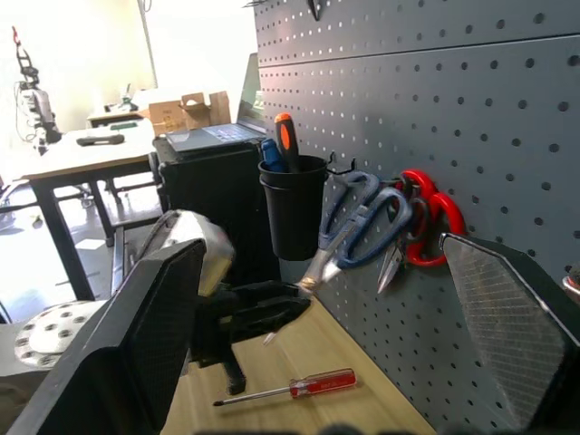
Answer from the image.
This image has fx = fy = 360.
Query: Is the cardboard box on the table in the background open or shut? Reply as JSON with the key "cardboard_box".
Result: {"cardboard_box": "open"}
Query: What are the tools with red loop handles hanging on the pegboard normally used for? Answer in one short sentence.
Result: They are normally used for cutting things such as paper.
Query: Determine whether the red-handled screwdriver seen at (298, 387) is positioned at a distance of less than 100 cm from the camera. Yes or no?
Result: Yes
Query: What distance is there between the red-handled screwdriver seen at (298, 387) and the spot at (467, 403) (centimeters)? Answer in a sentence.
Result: The distance of the red-handled screwdriver seen at (298, 387) from the spot at (467, 403) is about 19.3 cm.
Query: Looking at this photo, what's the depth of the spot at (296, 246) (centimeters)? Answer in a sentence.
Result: As far as I can tell, the spot at (296, 246) is 43.2 cm from the camera.
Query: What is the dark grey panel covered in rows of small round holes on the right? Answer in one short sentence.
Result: It is a pegboard for hanging tools.
